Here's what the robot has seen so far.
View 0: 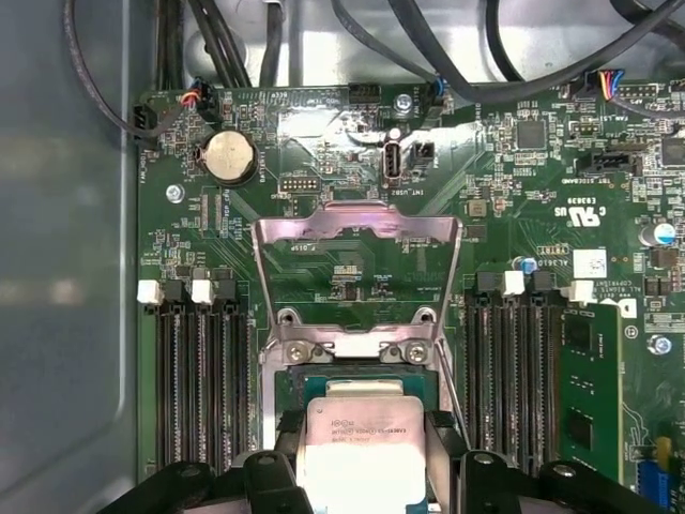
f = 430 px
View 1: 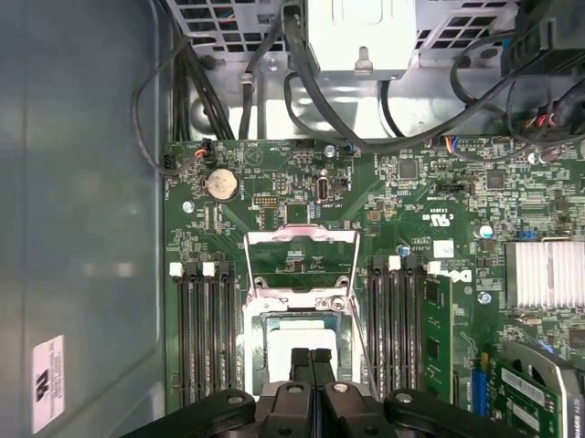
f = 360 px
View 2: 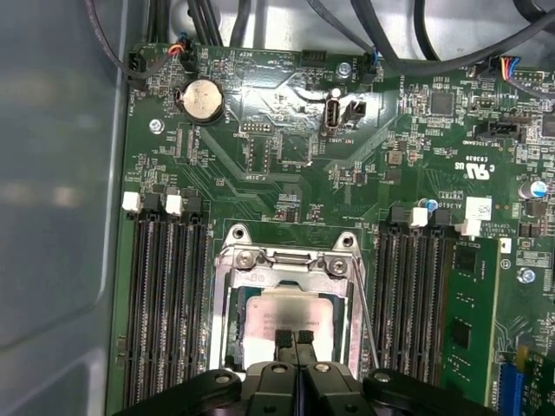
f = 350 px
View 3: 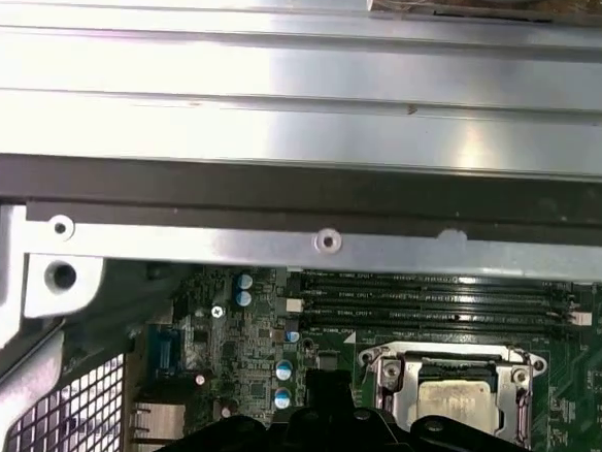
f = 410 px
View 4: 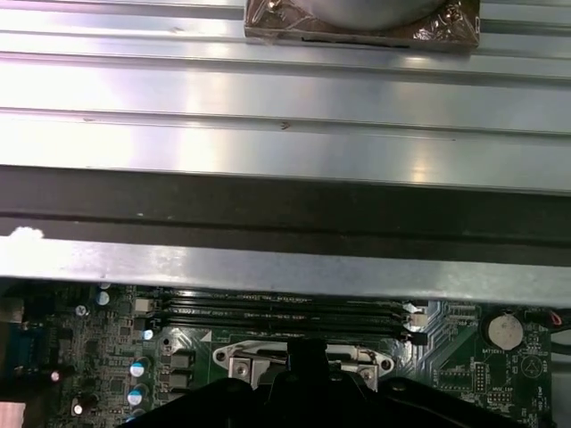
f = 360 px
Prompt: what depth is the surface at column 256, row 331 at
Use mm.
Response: 201 millimeters from the camera.

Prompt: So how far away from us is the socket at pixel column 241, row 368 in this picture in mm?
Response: 195 millimeters from the camera.

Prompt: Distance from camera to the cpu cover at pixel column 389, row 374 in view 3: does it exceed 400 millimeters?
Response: Nope.

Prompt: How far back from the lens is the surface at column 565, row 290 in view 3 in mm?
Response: Looks like 212 millimeters.

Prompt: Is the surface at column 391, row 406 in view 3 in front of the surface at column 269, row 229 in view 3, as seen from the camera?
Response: Nope.

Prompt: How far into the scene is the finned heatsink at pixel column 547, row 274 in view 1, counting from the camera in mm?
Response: Roughly 229 millimeters.

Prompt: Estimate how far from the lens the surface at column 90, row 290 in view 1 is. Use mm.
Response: That's 157 millimeters.

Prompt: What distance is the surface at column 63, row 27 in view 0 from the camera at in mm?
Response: Roughly 135 millimeters.

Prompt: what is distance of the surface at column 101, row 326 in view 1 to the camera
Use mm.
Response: It's roughly 167 millimeters from the lens.

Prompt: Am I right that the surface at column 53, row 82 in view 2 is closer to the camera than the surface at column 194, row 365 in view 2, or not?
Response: Yep.

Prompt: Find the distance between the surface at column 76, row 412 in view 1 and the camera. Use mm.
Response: 146 millimeters.

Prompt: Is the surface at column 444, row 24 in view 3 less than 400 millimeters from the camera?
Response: Yep.

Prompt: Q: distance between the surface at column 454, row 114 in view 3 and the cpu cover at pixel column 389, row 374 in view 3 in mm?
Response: The distance is about 162 millimeters.

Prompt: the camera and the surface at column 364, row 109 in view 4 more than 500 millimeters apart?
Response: Nope.

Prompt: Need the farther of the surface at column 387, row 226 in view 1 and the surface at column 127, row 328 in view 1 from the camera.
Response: The surface at column 387, row 226 in view 1 is more distant.

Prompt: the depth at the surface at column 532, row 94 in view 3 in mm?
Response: Somewhere near 257 millimeters.

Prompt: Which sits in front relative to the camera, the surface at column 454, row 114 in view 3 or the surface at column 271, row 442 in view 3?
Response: That would be the surface at column 271, row 442 in view 3.

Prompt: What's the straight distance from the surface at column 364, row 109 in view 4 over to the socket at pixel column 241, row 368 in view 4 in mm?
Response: I get 183 millimeters.

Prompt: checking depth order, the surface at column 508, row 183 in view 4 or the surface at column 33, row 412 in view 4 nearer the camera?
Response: The surface at column 33, row 412 in view 4, it seems.

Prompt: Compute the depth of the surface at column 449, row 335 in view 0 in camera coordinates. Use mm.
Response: Approximately 170 millimeters.

